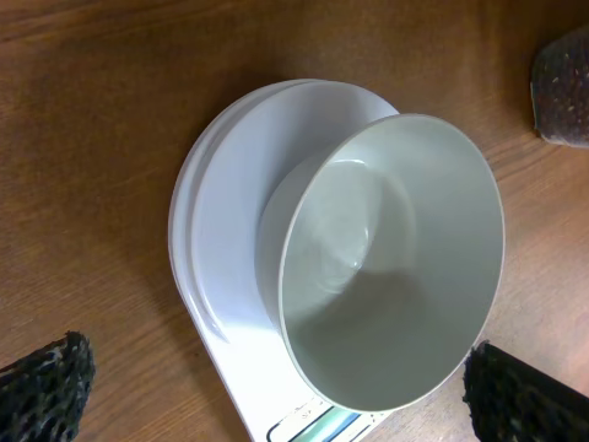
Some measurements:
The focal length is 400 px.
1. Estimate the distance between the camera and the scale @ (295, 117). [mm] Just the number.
178
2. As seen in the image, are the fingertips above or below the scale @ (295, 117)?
below
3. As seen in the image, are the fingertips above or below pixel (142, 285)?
below
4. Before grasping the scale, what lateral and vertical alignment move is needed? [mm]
right: 5; up: 36
